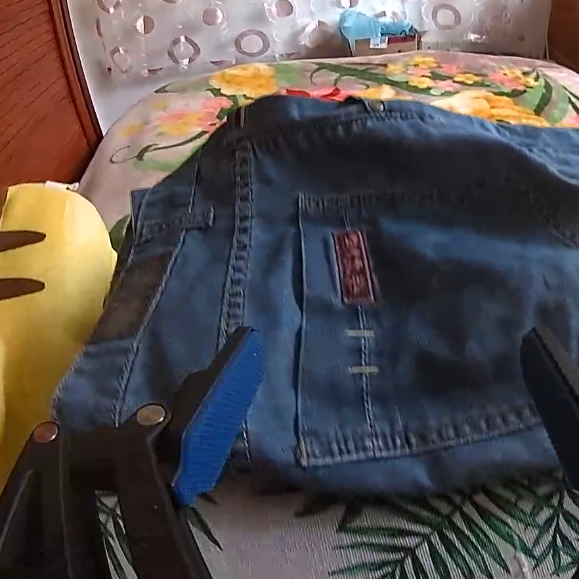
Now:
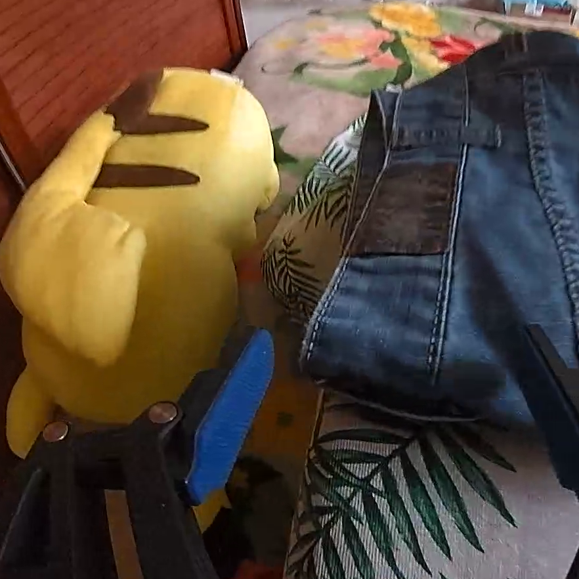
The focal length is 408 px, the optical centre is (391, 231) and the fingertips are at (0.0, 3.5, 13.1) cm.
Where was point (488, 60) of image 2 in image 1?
[216, 142]
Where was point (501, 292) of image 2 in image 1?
[165, 364]
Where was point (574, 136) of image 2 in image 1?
[281, 198]
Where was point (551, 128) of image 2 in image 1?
[258, 196]
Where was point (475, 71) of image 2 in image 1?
[202, 157]
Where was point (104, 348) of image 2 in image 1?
out of view
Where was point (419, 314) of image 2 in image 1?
[111, 385]
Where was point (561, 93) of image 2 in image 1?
[272, 158]
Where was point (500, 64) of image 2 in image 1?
[222, 144]
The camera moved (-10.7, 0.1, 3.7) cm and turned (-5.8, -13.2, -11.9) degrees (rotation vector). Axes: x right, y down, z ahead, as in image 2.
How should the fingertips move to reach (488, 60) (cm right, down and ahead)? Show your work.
In image 1: (216, 142)
Lens distortion: too large to triangulate
Depth by eye ≈ 24.0 cm
Right of the camera ≈ 6.2 cm
Down from the camera ≈ -11.0 cm
From the fingertips = (right, down, depth) − fingertips = (6.2, -11.0, 24.0) − (0.0, 3.5, 13.1) = (6.2, -14.5, 10.9) cm
Would closing now pinch that exact spot? no
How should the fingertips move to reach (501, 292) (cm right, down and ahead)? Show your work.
In image 1: (165, 364)
Lens distortion: too large to triangulate
Depth by eye ≈ 14.0 cm
Right of the camera = (x − centre x) × depth ÷ focal length = (501 − 391) × 14.0 ÷ 408 = 3.8 cm
Down from the camera = (y − centre y) × depth ÷ focal length = (292 − 231) × 14.0 ÷ 408 = 2.1 cm
From the fingertips = (right, down, depth) − fingertips = (3.8, 2.1, 14.0) − (0.0, 3.5, 13.1) = (3.8, -1.4, 0.9) cm
Would closing now pinch that exact spot? maybe
